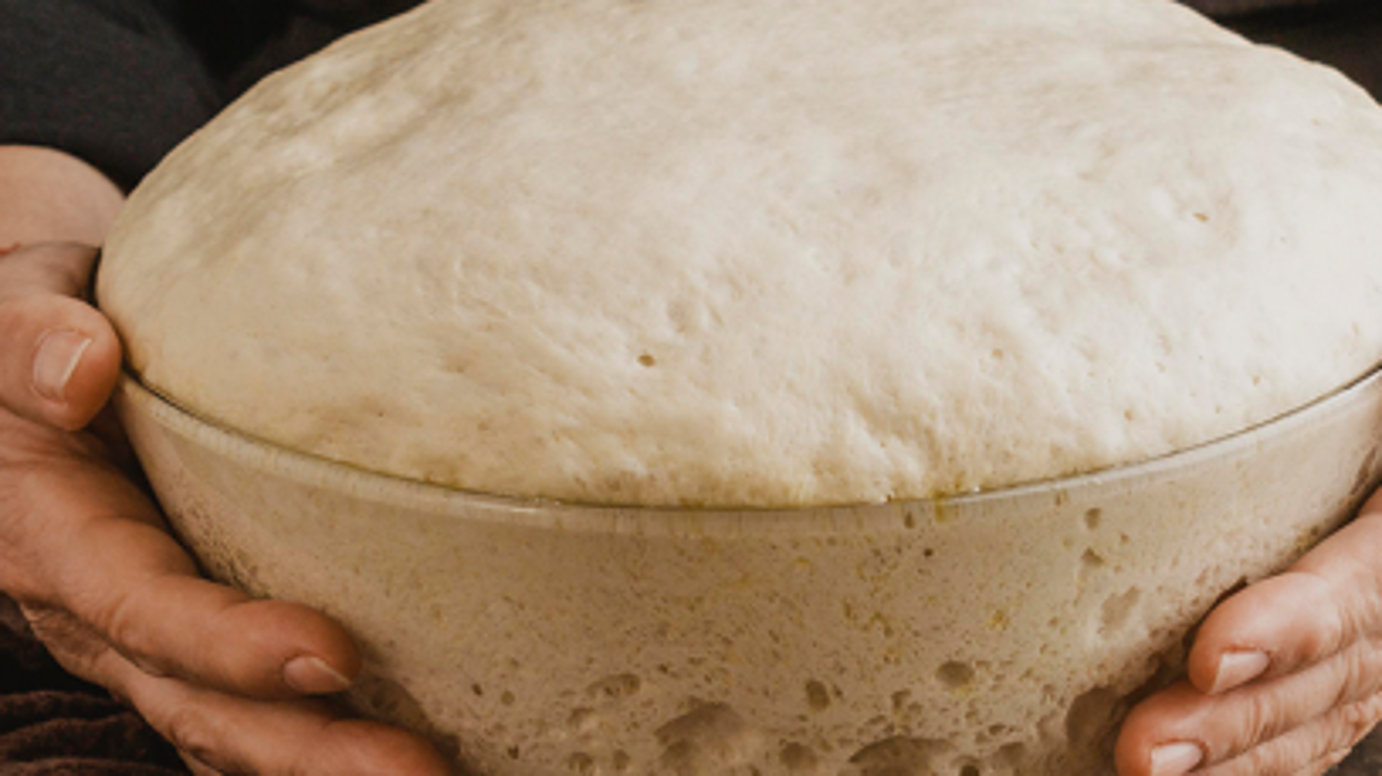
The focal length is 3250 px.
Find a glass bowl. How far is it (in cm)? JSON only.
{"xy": [780, 672], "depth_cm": 58.7}
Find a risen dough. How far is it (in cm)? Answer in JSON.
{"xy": [780, 232], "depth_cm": 58.7}
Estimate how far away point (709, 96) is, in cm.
62.8
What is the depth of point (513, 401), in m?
0.58
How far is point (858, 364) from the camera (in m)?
0.57
